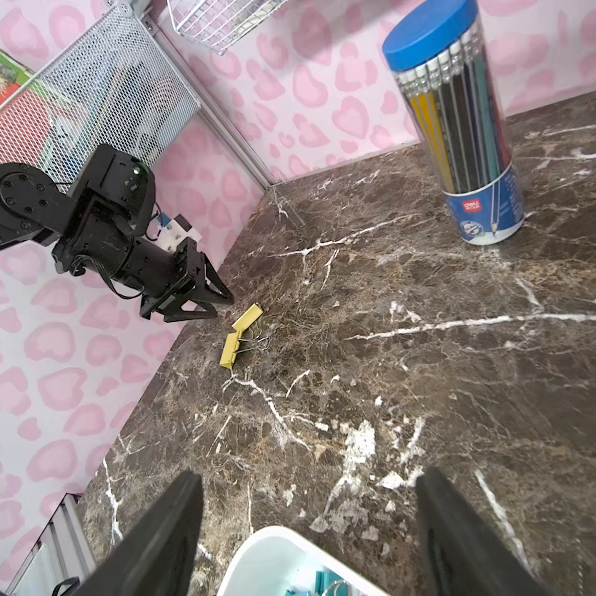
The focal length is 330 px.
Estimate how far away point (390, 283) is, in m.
0.408
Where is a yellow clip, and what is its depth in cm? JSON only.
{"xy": [232, 344], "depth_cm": 50.6}
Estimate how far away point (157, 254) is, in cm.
38.9
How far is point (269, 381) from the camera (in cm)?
44.4
